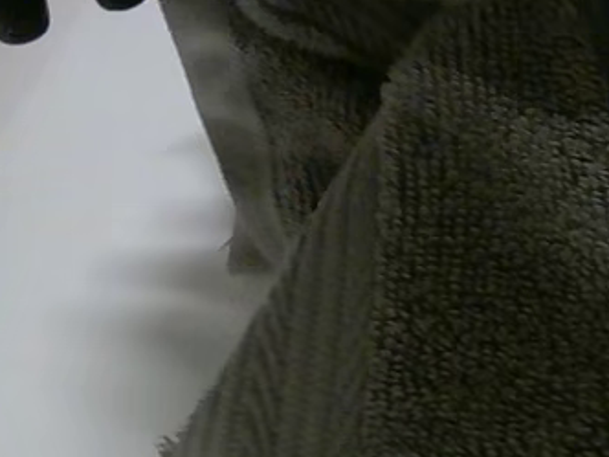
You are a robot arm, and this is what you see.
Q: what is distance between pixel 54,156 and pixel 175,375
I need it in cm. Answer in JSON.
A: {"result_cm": 19.5}
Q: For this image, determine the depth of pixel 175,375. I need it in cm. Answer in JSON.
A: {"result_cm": 30.6}
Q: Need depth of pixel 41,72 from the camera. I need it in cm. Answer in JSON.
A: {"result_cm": 50.5}
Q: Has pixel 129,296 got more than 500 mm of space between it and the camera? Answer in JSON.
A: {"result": false}
